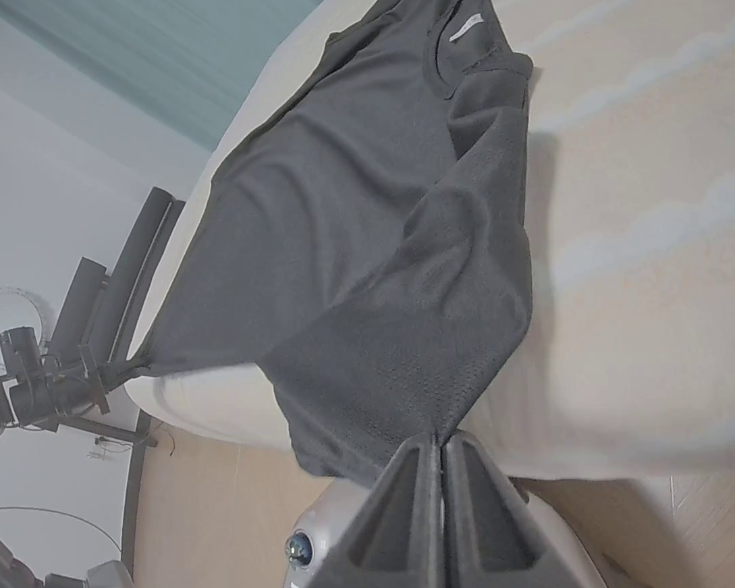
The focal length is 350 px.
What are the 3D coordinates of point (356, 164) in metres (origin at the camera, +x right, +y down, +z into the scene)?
(-0.010, -0.095, 0.248)

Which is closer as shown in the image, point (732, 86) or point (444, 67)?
point (732, 86)

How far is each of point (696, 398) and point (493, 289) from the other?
0.077m

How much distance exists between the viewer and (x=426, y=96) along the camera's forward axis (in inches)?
8.71

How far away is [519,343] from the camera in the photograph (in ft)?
0.361

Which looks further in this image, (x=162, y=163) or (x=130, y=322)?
(x=162, y=163)

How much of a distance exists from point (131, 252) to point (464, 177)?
2.452 m

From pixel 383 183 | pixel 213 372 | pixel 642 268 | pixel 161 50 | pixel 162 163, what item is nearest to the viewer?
pixel 642 268

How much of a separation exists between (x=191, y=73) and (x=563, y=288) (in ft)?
8.343

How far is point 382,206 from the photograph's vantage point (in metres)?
0.210

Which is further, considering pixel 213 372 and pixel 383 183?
pixel 213 372

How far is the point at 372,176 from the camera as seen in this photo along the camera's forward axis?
227 millimetres

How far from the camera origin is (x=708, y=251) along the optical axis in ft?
0.249

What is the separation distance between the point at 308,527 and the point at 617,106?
498 mm

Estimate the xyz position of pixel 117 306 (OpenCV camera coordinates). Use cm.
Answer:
(-151.0, 10.6, 192.7)

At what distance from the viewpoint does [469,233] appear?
5.16 inches

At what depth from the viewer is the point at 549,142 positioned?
13.7 centimetres

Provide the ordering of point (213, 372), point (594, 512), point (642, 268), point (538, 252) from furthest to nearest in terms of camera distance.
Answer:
point (594, 512) > point (213, 372) > point (538, 252) > point (642, 268)

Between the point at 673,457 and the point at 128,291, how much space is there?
2.463 metres

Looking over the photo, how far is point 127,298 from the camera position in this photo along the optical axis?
77.72 inches

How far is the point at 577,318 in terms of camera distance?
0.106m

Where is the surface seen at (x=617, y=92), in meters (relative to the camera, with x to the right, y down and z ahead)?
(0.111, -0.090, 0.116)

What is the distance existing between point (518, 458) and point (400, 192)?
0.500 feet
